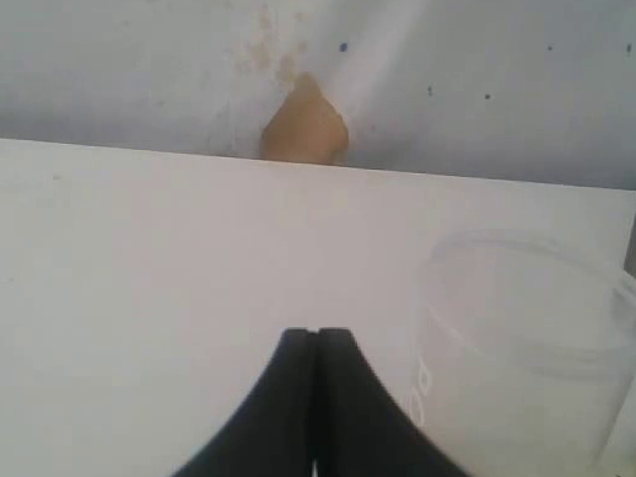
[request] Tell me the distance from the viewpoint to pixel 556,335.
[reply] 30.8 cm
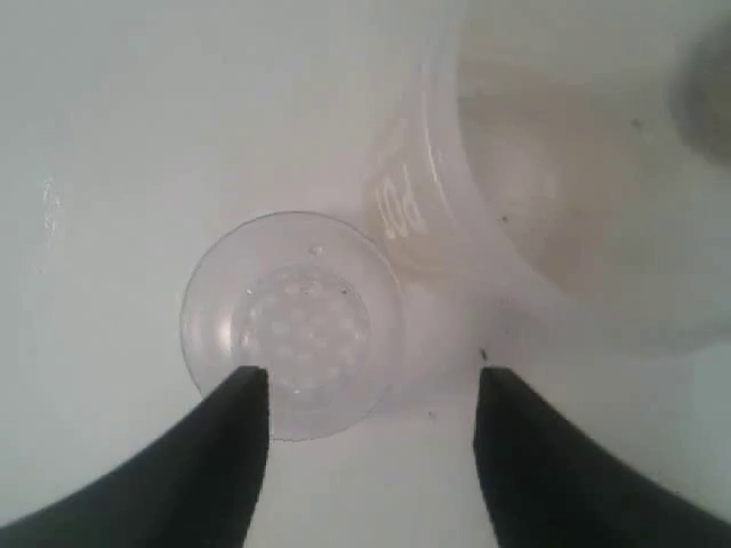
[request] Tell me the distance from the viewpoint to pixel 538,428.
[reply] 9.0 cm
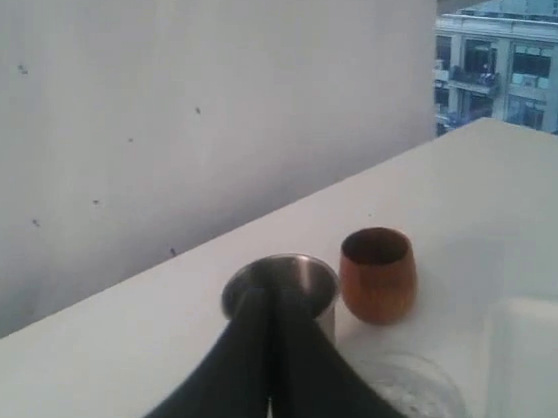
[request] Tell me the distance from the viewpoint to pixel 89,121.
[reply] 57.6 cm
